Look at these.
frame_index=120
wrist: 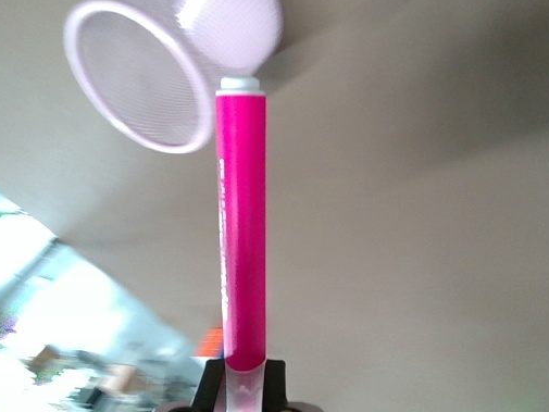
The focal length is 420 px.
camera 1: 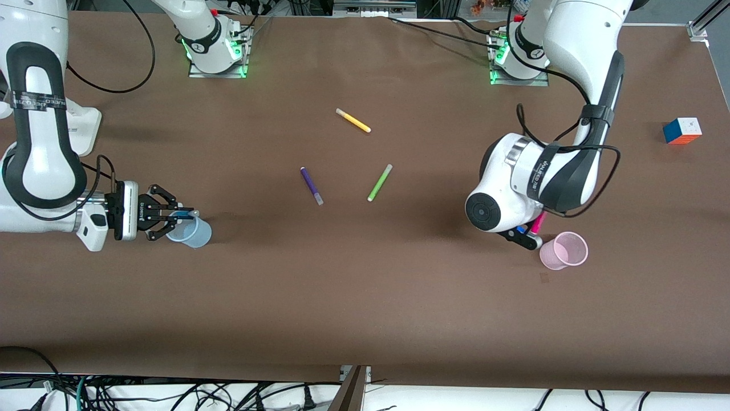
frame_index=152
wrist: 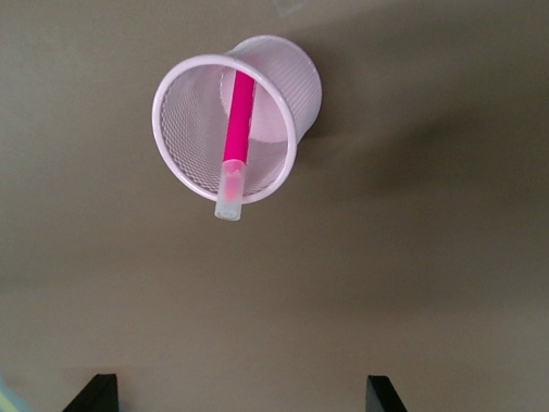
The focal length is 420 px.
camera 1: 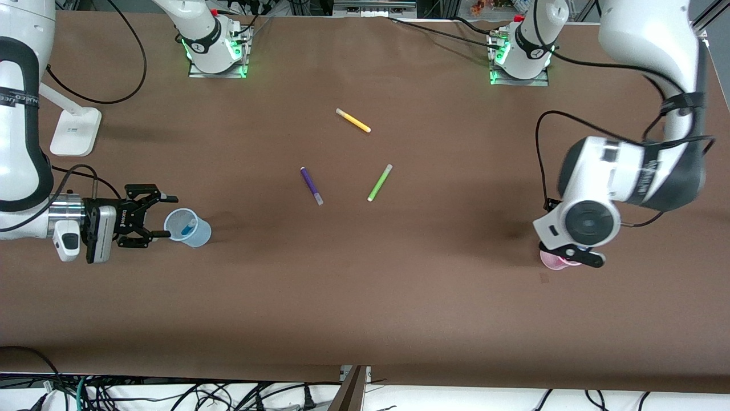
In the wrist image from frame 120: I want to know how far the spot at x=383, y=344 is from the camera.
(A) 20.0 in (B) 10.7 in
A
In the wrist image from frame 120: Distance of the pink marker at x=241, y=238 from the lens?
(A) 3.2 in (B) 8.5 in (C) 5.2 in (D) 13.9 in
C
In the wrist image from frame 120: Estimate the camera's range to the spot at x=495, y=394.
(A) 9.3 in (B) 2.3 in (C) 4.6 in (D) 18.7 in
D
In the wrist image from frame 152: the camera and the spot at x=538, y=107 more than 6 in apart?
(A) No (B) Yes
B
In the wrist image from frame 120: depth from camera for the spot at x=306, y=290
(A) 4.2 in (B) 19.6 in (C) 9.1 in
B
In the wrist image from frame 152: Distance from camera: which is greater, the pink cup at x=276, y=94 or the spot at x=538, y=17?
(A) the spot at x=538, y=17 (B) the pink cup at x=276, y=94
A
